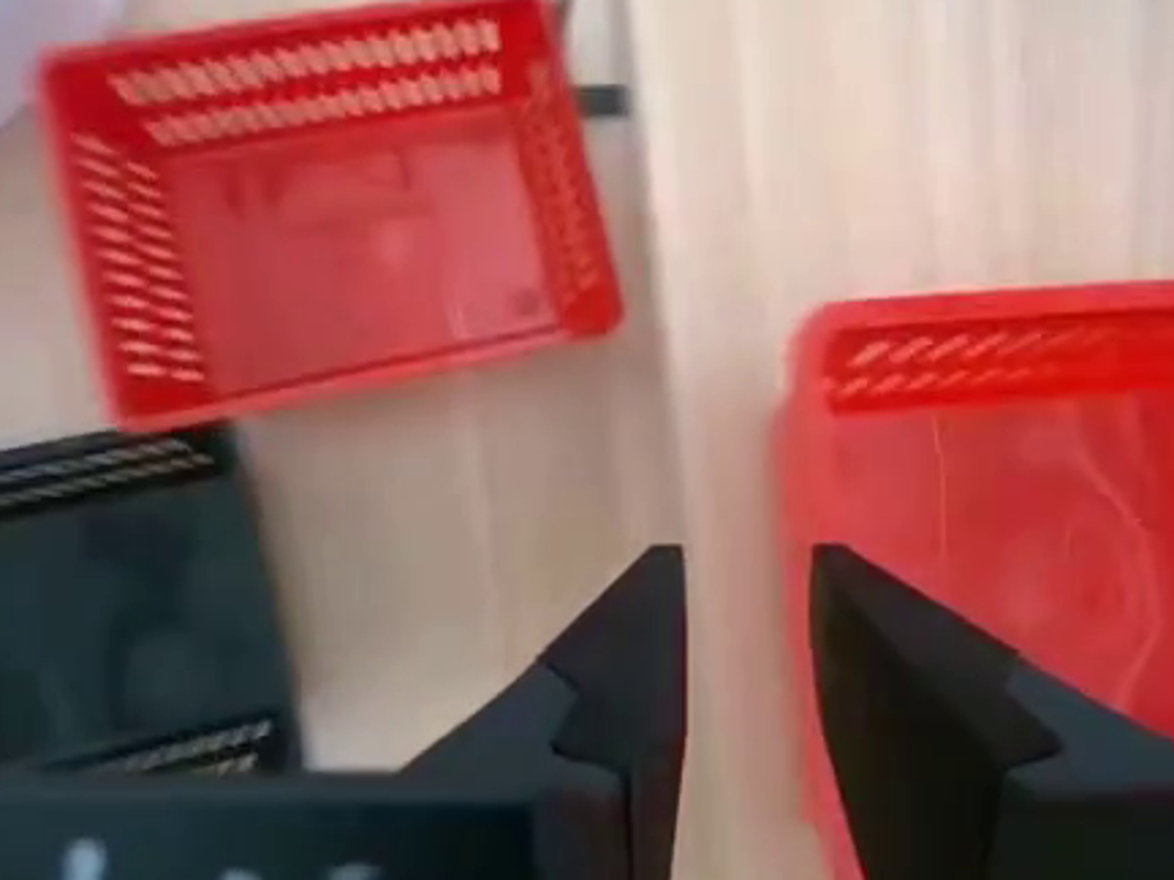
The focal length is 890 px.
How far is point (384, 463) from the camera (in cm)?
31.1
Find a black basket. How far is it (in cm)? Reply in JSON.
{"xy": [31, 601], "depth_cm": 28.9}
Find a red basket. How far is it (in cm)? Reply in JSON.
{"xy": [338, 234], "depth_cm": 31.3}
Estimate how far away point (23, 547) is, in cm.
29.0
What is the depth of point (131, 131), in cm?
28.1
